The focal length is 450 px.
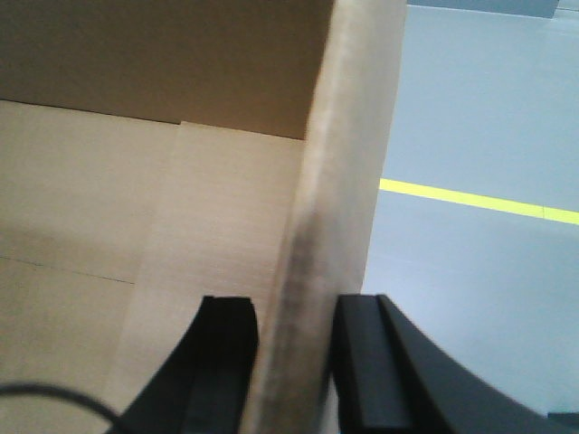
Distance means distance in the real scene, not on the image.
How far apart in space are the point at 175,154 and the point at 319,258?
0.915 feet

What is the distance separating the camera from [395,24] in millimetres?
151

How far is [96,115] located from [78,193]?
0.07 metres

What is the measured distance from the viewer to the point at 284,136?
12.86 inches

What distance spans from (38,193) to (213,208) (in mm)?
145

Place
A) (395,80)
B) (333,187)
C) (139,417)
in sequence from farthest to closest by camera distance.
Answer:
1. (395,80)
2. (333,187)
3. (139,417)

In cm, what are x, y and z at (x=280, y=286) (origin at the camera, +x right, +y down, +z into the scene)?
(-0.2, 1.5, 8.2)

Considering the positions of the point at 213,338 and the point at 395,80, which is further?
the point at 395,80

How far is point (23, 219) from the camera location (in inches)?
13.91

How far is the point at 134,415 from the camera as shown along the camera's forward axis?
7.1 cm

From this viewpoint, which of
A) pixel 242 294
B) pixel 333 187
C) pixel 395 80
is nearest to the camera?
pixel 333 187

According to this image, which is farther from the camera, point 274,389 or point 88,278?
point 88,278

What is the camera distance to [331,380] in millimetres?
105

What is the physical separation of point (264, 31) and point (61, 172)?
0.25 m

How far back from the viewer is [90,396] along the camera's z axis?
313mm

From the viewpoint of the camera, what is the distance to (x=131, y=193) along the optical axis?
1.132 ft

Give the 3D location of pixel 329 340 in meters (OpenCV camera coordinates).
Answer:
(0.009, 0.029, 0.095)

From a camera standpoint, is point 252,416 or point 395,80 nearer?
point 252,416

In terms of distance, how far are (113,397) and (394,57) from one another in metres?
0.28

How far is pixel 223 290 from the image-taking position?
12.18 inches

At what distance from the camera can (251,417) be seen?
0.08 metres

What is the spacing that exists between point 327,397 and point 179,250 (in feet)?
0.78

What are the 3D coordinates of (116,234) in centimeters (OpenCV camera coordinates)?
(-12.7, 2.4, 33.4)
